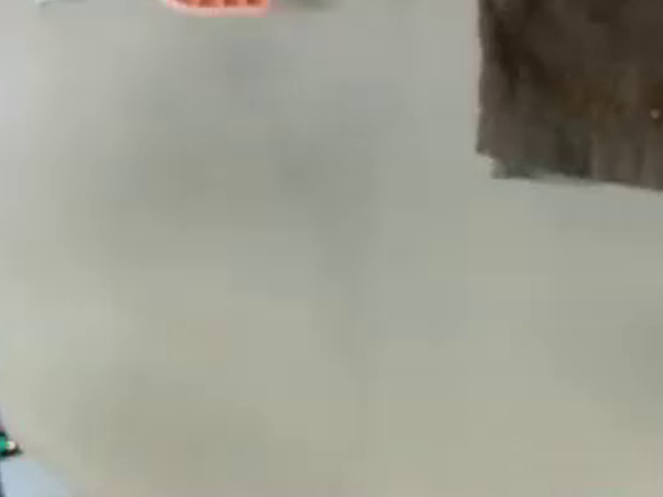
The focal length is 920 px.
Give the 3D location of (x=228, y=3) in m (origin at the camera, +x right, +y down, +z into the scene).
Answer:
(-0.041, -0.094, 0.346)

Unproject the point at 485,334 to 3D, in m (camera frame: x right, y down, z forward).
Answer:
(0.057, 0.032, 0.336)

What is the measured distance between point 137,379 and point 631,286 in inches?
13.77

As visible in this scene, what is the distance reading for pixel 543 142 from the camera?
0.918 ft

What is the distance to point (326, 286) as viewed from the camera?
0.400 meters

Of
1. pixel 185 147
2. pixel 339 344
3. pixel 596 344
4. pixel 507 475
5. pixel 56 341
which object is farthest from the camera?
pixel 56 341

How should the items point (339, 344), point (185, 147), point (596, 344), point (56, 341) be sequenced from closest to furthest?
point (596, 344)
point (339, 344)
point (185, 147)
point (56, 341)

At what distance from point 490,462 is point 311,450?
11.2 centimetres

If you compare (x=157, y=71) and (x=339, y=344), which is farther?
(x=157, y=71)

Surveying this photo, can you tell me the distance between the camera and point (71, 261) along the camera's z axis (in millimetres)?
598

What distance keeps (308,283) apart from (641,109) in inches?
7.60

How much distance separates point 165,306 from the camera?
1.673 ft

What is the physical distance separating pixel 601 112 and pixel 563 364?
0.306 feet

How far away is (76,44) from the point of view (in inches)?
21.50

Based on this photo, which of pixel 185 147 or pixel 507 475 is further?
pixel 185 147

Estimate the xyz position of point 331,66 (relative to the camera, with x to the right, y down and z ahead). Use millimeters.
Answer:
(-1, -75, 375)

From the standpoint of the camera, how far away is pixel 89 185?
1.837 ft

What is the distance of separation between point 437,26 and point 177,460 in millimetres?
319

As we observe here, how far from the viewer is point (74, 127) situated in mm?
565

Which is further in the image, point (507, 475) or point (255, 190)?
point (255, 190)

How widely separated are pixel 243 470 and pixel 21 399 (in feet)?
1.044

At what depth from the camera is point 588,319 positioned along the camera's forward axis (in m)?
0.300

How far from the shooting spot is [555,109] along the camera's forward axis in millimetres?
276
